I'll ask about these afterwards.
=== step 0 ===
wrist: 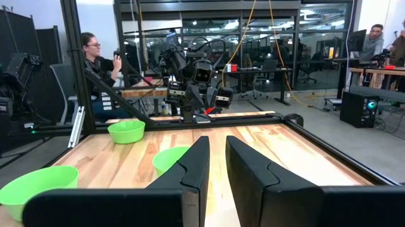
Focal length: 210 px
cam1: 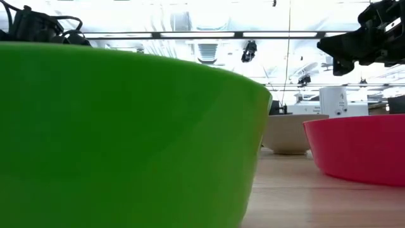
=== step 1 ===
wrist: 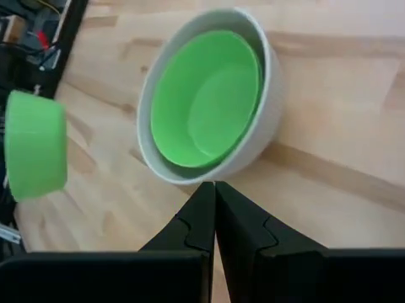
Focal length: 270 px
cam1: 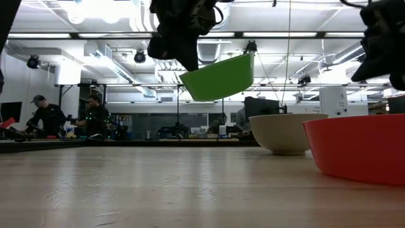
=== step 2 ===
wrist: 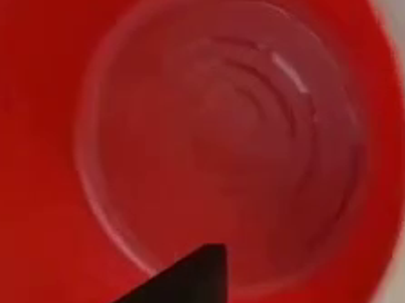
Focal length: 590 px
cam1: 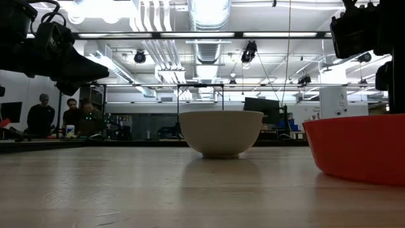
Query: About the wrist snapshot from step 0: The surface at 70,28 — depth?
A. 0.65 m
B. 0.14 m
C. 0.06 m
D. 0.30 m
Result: A
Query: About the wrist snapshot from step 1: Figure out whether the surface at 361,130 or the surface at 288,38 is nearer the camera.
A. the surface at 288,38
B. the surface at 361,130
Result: B
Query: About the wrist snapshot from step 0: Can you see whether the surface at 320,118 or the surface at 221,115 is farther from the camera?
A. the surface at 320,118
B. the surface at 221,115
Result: A
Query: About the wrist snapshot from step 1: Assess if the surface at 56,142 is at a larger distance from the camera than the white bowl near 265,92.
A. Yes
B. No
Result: A
